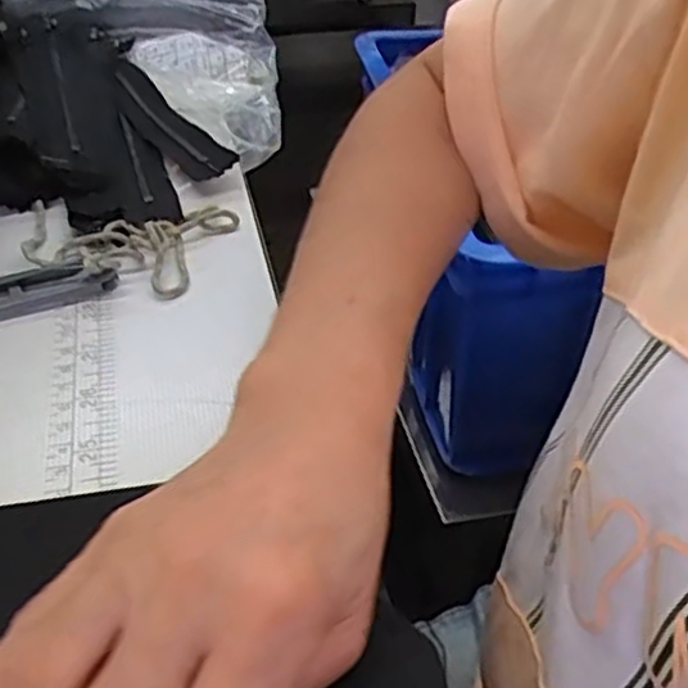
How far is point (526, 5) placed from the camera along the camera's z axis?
0.32 m

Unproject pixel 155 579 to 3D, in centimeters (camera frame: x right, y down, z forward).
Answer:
(-4.2, 5.2, 18.9)

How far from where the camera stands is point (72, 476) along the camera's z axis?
0.880 ft

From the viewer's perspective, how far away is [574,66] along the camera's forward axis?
0.940 ft

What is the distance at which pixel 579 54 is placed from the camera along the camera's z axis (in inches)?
11.23

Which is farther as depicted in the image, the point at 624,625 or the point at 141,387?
the point at 141,387

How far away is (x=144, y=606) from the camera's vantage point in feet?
0.61

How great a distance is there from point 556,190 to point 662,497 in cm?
13.9

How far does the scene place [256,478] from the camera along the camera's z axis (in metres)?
0.21

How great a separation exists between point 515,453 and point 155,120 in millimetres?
342

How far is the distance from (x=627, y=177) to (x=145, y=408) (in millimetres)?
186

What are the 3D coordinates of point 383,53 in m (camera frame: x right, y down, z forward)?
(0.034, -0.256, 0.718)

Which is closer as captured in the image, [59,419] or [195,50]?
[59,419]

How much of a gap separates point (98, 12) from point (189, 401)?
0.35 metres

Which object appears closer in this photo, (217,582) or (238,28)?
(217,582)

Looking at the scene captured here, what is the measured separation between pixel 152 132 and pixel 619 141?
0.26m

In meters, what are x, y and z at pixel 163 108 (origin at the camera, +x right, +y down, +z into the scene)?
(-0.102, -0.133, 0.461)

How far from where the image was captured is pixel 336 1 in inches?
98.28

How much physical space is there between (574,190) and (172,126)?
0.24 metres

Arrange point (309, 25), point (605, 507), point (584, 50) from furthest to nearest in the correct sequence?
point (309, 25), point (584, 50), point (605, 507)

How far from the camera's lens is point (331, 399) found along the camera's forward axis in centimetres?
24.4

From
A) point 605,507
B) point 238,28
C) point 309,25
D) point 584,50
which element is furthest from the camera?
point 309,25

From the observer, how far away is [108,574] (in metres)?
0.20
